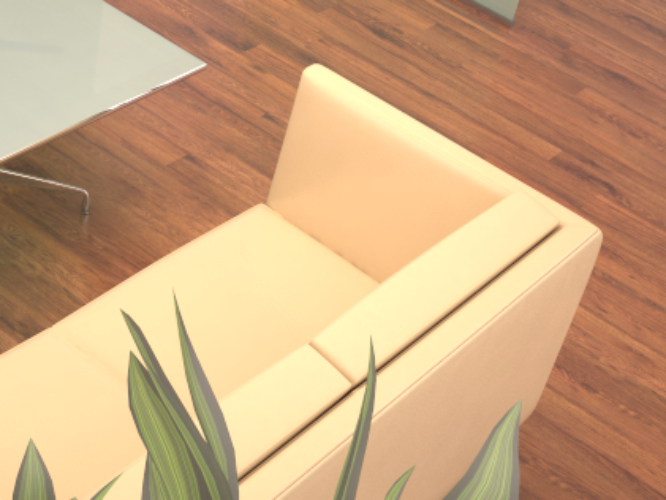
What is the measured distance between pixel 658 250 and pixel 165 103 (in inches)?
67.4

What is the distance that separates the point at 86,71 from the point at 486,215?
125 cm

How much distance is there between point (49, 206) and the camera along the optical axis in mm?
4151

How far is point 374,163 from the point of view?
11.3 ft

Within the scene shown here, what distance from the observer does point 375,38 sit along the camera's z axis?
5332mm

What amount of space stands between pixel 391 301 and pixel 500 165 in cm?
210

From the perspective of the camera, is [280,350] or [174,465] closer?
[174,465]

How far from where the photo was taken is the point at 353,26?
5376 millimetres

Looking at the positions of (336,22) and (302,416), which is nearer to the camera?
(302,416)

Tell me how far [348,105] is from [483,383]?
814 millimetres

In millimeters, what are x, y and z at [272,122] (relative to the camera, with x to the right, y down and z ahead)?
(-205, -432, 4746)

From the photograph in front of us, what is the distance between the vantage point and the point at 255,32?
519 centimetres

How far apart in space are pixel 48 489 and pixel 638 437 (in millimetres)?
2674

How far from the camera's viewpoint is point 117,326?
320 cm

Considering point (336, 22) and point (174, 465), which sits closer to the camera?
point (174, 465)

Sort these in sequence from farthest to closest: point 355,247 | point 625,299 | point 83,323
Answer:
point 625,299, point 355,247, point 83,323

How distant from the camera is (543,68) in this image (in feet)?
17.8

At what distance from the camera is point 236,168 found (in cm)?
449

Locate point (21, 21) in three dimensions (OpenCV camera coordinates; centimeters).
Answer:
(-86, -63, 386)

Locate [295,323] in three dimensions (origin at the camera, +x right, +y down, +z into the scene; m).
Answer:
(-0.09, 0.18, 3.33)

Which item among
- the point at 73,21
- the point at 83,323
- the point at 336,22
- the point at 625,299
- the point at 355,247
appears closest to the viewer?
the point at 83,323

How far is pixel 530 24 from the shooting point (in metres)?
5.68

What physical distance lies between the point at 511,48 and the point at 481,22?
194 mm
